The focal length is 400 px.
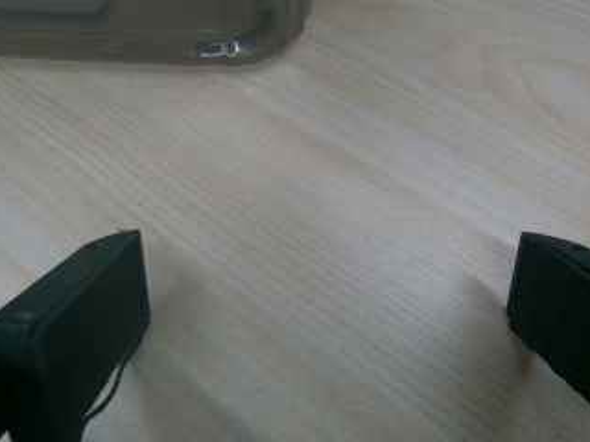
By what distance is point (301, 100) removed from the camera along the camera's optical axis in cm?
13.3

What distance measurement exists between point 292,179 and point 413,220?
0.121 ft

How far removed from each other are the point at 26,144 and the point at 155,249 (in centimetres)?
5.8

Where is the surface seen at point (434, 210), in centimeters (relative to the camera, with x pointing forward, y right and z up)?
(11.5, 4.0, 0.3)

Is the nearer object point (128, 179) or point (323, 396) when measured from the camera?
point (323, 396)

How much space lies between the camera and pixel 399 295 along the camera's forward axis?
0.103 metres

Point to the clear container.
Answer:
(207,35)

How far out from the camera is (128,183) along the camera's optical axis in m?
0.118

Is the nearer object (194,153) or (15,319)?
(15,319)

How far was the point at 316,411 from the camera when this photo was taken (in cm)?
9.1

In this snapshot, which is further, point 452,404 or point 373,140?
point 373,140

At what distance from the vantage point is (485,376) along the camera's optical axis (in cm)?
9.4

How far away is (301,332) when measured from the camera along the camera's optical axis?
0.099 m

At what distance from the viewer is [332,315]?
10.1cm

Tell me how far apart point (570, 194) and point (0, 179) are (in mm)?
169

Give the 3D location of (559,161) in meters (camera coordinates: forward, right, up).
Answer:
(0.123, 0.081, 0.018)

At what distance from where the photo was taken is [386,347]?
0.319ft
